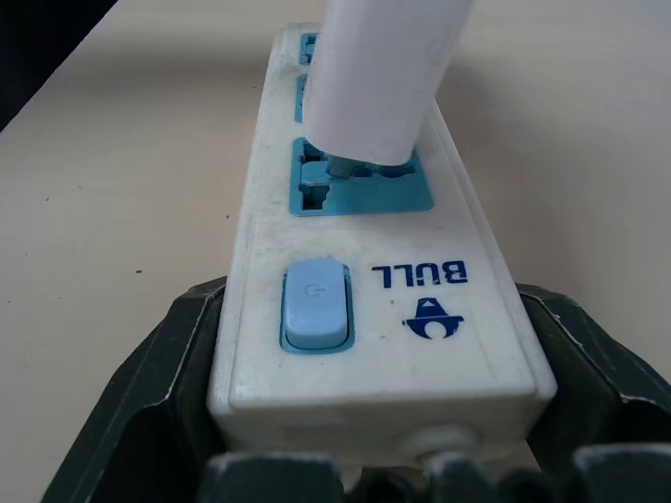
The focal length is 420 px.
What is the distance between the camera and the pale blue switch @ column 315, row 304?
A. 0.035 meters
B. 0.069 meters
B. 0.069 meters
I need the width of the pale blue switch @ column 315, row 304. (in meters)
0.010 meters
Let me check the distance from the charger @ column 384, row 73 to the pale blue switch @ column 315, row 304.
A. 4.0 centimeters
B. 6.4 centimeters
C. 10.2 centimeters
A. 4.0 centimeters
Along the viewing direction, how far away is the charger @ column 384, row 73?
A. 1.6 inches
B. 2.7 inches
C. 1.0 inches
B. 2.7 inches
